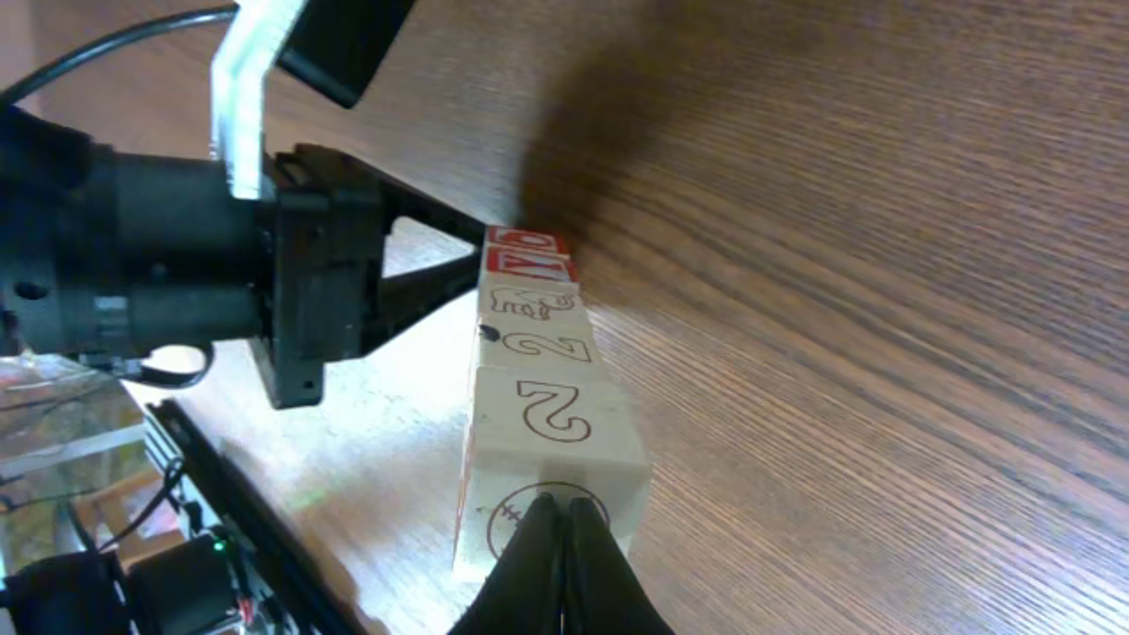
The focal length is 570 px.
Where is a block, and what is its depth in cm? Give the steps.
Pixel: (554, 443)
Edge pixels: (464, 472), (648, 490)
Apparent size = sqrt((648 - 464)**2 + (490 - 472)**2) = 185 px
Real size ~ 3.0 cm
Depth = focal length * real size / apparent size = 570 * 3.0 / 185 = 9.2 cm
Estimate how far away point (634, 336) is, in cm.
21.8
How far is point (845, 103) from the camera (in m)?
0.16
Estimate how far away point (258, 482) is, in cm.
45.6
